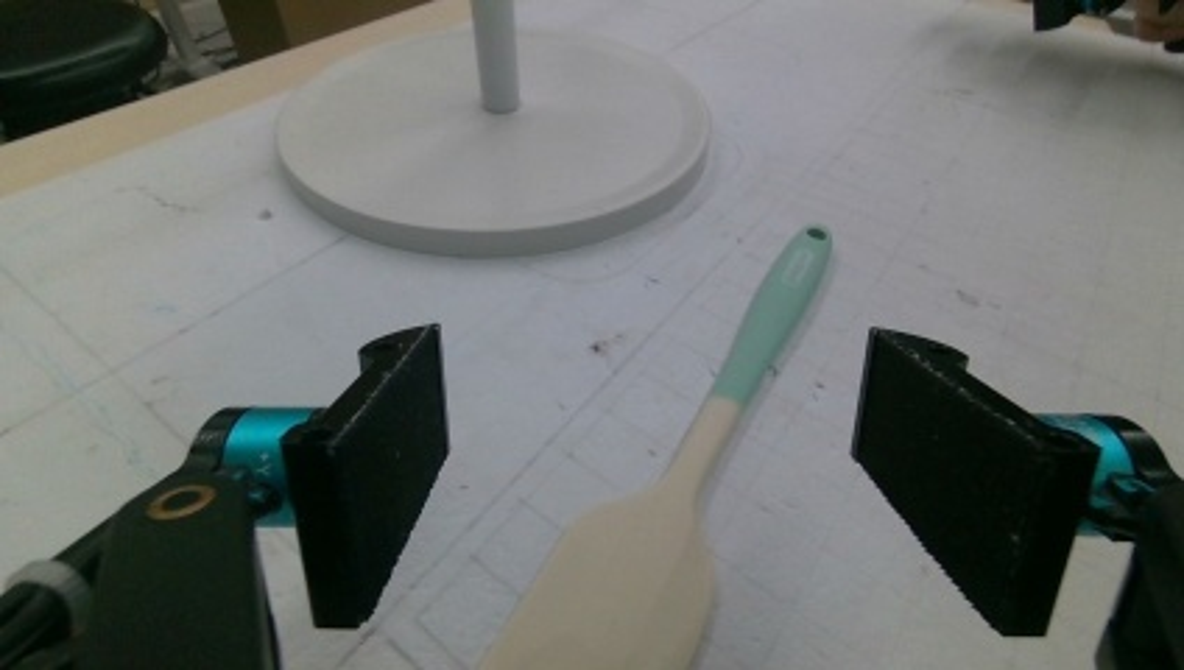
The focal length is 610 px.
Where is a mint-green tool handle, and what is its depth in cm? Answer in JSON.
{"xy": [791, 283], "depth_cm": 23.3}
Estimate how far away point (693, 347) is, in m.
0.209
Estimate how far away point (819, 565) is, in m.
0.157
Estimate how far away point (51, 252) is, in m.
0.230
